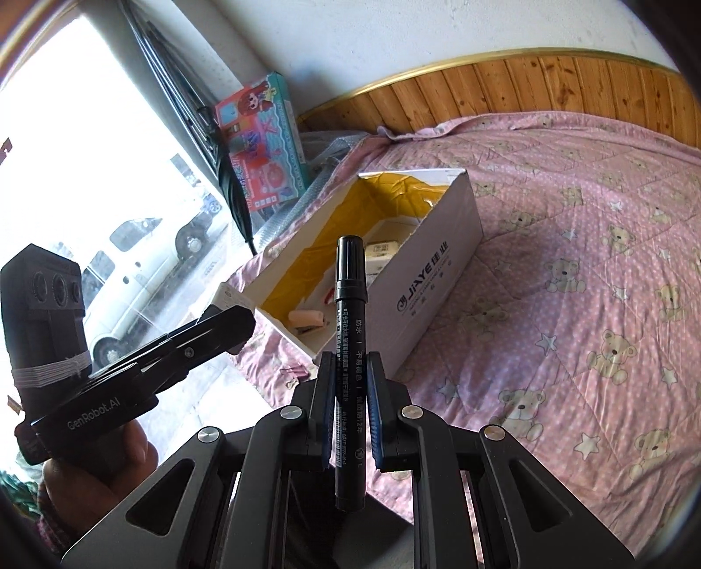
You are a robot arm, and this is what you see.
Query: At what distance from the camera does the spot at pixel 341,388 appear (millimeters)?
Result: Around 110 mm.
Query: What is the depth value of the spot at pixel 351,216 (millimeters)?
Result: It's about 486 mm away.
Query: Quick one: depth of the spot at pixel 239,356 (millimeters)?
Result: The camera is 498 mm from the spot at pixel 239,356.
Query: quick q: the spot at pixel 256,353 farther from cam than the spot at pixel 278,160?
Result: no
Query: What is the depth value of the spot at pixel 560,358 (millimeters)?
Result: About 216 mm from the camera.
